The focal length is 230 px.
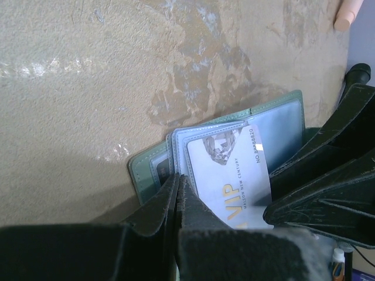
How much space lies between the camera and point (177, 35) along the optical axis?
0.145 meters

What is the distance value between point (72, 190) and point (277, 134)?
0.147 metres

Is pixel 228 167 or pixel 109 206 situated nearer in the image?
pixel 109 206

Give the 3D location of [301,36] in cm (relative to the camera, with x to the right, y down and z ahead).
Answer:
(14.9, -14.3, 30.5)

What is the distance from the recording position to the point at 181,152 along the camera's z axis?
147mm

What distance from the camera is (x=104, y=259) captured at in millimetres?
30

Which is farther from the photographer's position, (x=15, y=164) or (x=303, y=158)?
(x=303, y=158)

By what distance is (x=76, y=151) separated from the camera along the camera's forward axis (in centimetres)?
10.9

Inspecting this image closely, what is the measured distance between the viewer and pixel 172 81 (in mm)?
147

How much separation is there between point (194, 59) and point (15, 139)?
116 millimetres

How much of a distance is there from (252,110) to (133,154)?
3.65 inches

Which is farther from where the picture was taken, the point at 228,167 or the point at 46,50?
the point at 228,167

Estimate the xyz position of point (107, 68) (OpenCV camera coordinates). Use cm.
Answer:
(-4.2, -3.7, 11.4)

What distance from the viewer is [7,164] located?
0.089 m

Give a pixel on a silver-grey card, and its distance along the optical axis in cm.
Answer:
[232, 170], 15.7 cm

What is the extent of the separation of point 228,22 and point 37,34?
0.141m

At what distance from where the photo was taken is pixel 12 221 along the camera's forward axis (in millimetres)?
93

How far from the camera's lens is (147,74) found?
133 mm

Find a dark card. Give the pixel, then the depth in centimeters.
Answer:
(159, 171), 14.3 centimeters
